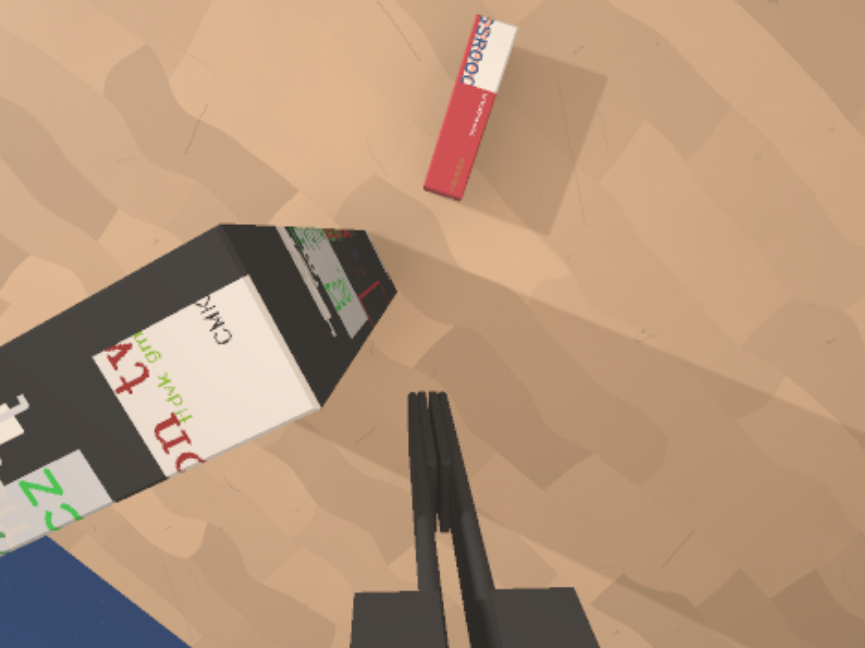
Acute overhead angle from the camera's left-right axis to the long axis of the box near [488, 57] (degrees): 72 deg
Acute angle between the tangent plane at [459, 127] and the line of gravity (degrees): 90 deg
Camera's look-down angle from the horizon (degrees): 80 deg
